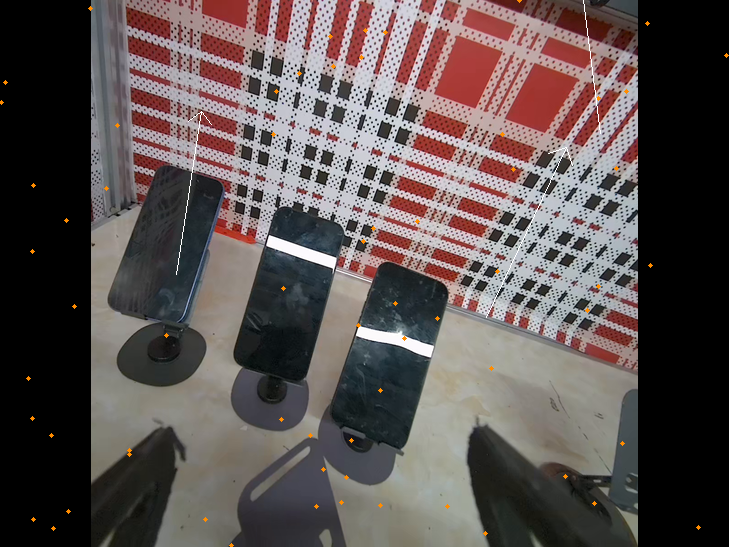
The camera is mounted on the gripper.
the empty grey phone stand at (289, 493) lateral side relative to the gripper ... Left
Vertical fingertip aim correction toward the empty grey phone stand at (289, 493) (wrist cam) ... Down
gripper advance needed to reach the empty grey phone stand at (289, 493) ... 0.042m
